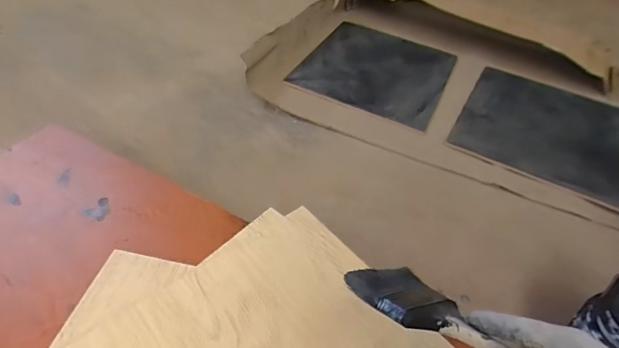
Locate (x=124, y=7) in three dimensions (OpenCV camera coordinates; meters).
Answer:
(-0.723, -0.649, 1.584)

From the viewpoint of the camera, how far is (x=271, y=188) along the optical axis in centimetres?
92.6

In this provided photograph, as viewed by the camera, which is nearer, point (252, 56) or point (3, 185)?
point (3, 185)

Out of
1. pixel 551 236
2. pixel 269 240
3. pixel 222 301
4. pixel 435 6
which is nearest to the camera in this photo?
pixel 222 301

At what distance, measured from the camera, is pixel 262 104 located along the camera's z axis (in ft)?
3.81

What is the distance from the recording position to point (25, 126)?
1028 millimetres

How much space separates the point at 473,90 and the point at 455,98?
0.257 ft

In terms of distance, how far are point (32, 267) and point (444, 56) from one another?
1321 millimetres

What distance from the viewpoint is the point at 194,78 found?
130.4cm

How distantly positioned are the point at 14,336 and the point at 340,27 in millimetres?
1290

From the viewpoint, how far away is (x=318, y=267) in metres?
0.65

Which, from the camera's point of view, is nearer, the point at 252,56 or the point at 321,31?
the point at 252,56

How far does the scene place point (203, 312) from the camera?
0.59m

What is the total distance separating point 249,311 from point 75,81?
977 millimetres

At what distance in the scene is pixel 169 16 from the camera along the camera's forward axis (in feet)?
5.27

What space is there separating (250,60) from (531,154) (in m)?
0.81

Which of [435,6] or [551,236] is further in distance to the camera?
[435,6]

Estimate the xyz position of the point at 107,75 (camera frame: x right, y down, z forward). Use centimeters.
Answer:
(-63.2, -30.8, 126.8)

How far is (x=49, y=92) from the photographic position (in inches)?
44.44

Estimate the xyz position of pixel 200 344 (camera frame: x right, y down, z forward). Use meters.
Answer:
(-0.149, 0.235, 0.559)

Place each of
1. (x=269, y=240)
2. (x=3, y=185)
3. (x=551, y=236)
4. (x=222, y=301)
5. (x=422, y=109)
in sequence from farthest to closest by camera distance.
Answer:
(x=422, y=109) → (x=551, y=236) → (x=3, y=185) → (x=269, y=240) → (x=222, y=301)

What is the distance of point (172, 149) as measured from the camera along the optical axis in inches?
38.33

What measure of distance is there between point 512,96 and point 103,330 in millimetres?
1179
